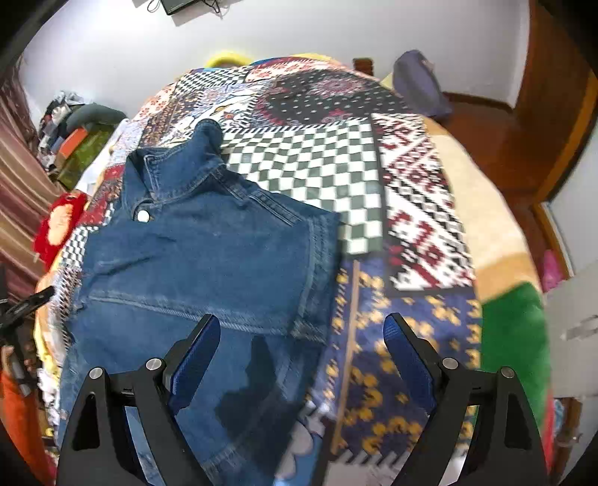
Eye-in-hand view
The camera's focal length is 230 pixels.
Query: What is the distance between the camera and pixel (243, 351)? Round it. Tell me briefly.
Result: Estimated at 14 centimeters.
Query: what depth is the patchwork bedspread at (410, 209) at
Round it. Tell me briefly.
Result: I'd say 19 centimeters.
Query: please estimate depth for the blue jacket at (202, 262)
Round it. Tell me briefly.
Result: The camera is 20 centimeters from the blue jacket at (202, 262).
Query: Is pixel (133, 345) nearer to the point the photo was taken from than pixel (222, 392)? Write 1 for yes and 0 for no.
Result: 0
